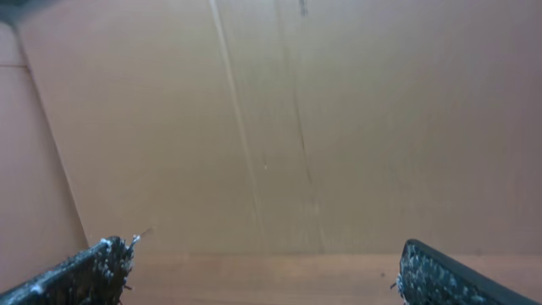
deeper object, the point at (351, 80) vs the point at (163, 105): point at (163, 105)
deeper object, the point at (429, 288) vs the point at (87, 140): point at (87, 140)
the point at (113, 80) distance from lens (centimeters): 73.7
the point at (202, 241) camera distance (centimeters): 74.8
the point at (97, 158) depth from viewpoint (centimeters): 82.6
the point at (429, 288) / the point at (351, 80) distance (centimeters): 49.2
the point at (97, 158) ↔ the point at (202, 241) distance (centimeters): 41.3
